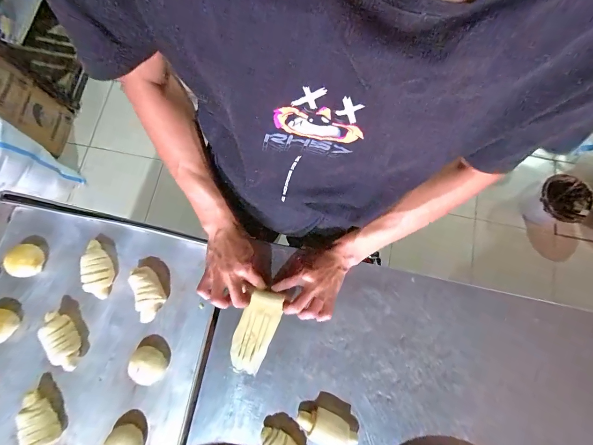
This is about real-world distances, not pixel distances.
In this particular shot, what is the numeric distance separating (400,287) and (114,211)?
157.5 centimetres

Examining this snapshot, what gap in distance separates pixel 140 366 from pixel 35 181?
48.84 inches

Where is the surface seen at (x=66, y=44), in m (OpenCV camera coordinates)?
(-1.197, -0.929, 1.490)

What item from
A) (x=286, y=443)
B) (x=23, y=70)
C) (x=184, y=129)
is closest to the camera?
(x=184, y=129)

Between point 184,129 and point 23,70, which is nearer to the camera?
point 184,129

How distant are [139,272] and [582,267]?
191.7 centimetres

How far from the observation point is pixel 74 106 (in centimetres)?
154.2

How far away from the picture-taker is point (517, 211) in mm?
1541

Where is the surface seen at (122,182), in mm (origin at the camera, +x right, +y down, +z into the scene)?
(-974, -224, 1596)

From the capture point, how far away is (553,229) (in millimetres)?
1490

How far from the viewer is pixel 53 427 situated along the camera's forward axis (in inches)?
17.59

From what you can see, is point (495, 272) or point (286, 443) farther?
point (495, 272)

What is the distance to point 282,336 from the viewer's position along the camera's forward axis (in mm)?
501

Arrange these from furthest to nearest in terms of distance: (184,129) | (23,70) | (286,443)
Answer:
(23,70), (286,443), (184,129)

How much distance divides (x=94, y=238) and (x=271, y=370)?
403 millimetres

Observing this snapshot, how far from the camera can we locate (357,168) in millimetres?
329

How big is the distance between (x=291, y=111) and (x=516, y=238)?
5.728ft

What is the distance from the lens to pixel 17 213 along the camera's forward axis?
54.5cm

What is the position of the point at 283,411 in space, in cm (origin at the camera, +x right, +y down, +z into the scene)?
(-2.2, 31.5, 47.8)

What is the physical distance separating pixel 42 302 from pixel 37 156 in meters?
1.06

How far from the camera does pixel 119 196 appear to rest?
158.1cm

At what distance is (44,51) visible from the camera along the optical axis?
4.467 feet

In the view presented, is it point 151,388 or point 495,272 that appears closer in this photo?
point 151,388
